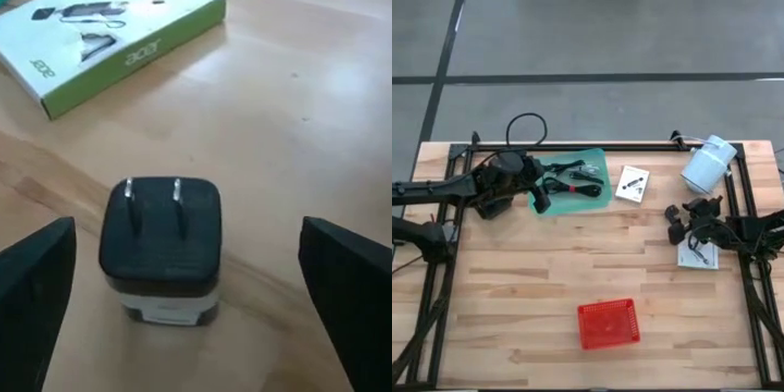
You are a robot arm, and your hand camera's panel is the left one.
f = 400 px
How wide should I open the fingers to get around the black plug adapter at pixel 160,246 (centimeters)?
approx. 3.1 centimeters
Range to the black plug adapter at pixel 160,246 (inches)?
approx. 4.0 inches
